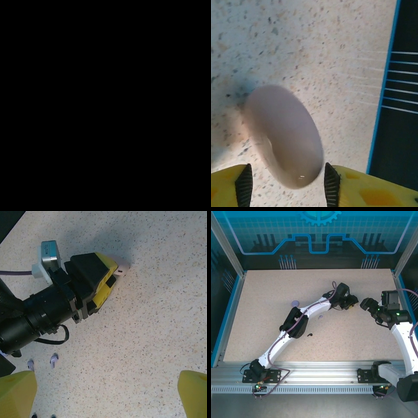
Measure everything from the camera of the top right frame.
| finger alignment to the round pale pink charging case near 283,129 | Left: 0 cm; up: 2 cm |
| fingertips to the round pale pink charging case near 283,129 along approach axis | 1 cm |
